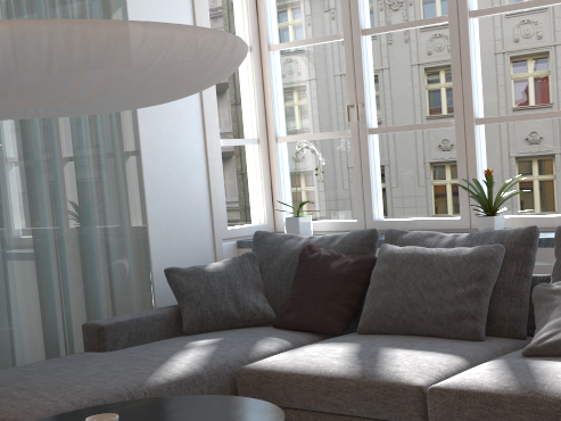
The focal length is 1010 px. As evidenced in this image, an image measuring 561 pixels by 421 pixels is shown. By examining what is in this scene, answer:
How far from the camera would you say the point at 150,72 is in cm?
310

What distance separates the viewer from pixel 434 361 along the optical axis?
149 inches

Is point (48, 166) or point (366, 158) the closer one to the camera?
point (48, 166)

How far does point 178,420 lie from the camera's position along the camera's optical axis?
305cm

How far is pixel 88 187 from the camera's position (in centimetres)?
510

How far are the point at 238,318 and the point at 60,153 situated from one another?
116cm

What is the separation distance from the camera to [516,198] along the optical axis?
63.6 metres

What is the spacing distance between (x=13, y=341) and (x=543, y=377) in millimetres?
2552

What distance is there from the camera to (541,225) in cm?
482

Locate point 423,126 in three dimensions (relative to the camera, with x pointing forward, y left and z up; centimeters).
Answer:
(526, -75, 44)

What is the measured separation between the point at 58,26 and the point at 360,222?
3.00m

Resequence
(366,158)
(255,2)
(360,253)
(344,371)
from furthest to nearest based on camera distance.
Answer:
(255,2) > (366,158) > (360,253) > (344,371)

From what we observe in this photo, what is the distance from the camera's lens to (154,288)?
5.37 m

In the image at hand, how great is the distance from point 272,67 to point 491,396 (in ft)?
72.6

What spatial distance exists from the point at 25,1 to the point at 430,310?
237cm

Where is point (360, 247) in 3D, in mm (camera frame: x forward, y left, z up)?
(4826, -383, -178)

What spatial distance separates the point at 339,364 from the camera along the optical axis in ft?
12.8

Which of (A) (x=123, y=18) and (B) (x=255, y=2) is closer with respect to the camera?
(A) (x=123, y=18)

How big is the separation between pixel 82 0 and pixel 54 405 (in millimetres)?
2261

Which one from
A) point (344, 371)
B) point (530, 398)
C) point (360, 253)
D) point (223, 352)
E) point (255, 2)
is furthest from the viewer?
point (255, 2)

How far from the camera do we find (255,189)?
1699 inches

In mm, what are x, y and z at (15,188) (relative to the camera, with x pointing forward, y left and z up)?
(4810, 1211, 96)

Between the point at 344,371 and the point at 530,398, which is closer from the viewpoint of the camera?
the point at 530,398
